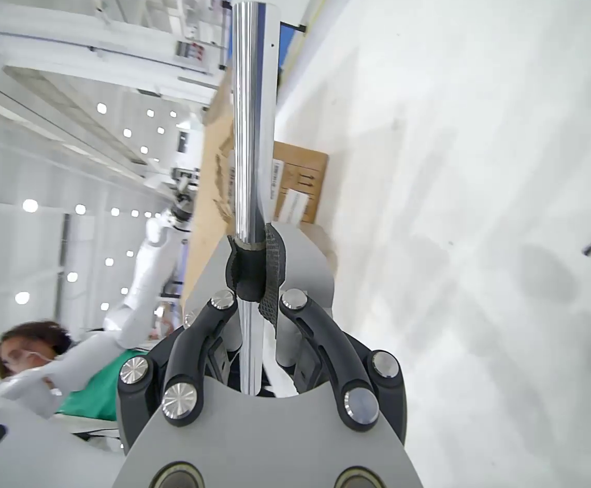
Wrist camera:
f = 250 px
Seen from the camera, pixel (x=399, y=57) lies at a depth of 20.4 cm.
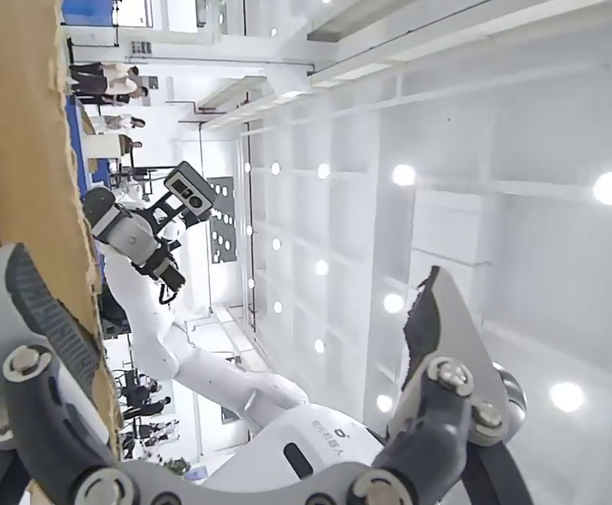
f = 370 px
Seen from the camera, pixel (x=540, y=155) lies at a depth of 425.2 cm.
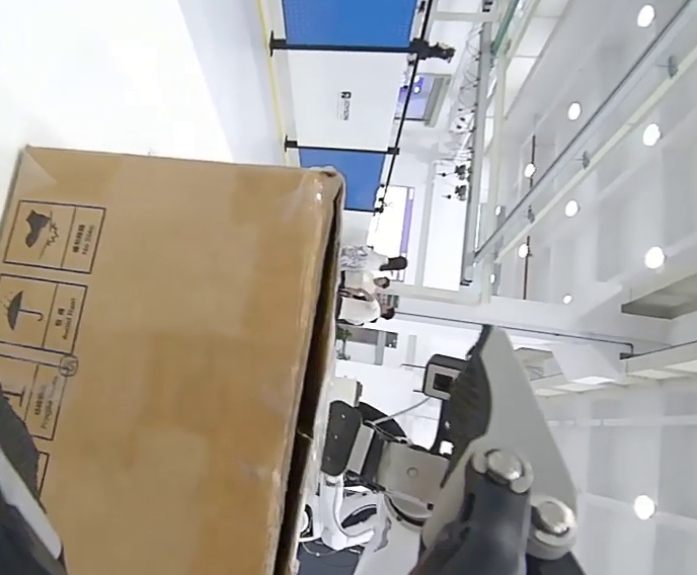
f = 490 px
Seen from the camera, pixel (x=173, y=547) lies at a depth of 17.7 cm.
